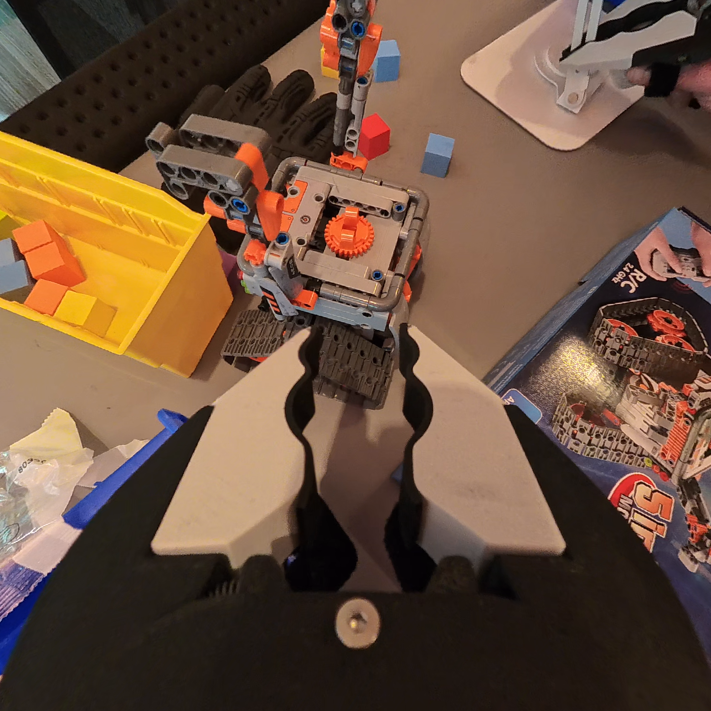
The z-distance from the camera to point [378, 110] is 41.0 cm.
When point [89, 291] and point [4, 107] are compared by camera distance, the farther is point [4, 107].
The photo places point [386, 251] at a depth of 22.2 cm.
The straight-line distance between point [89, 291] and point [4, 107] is 238.1 cm.
